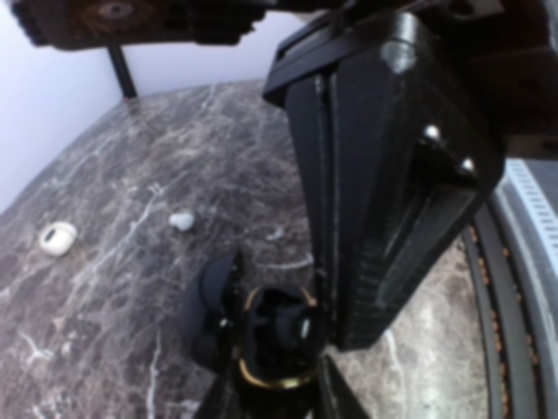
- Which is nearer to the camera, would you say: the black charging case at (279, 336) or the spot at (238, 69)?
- The black charging case at (279, 336)
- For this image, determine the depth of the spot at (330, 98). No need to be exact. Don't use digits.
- Seventy-five millimetres
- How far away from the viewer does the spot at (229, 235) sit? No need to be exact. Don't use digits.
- Two hundred seventy-nine millimetres
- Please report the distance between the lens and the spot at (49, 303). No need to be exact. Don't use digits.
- Two hundred forty-two millimetres
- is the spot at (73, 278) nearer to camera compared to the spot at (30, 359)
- No
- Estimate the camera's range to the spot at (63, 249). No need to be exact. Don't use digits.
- Two hundred eighty-seven millimetres
